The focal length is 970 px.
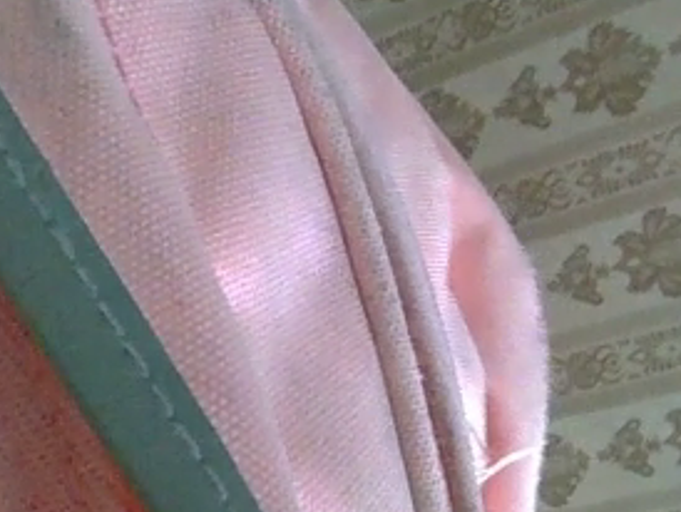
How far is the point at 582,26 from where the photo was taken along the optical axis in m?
0.735

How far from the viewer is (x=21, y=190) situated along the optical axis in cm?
7.4

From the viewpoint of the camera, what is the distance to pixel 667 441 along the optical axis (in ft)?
2.438

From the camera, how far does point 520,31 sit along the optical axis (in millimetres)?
752

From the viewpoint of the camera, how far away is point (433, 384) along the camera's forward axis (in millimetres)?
130

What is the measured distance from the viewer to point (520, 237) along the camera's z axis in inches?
30.18

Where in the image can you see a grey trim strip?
(60,356)

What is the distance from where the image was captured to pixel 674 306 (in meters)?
0.732

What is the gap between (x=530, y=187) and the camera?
76.1 centimetres

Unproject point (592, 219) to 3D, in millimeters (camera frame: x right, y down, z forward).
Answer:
(191, -26, 746)
